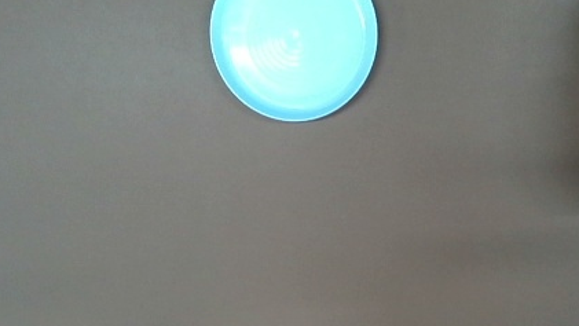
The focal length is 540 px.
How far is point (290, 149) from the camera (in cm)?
63.2
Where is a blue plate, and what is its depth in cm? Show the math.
Pixel: (295, 29)
Opposite edges: (211, 33), (377, 33)
Size in the image = 377 - 211 = 166 px
Physical size ≈ 18.4 cm
Distance = focal length × physical size / size in the image = 540 × 18.4 / 166 = 59.9 cm
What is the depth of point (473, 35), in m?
0.596
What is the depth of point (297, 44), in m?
0.593
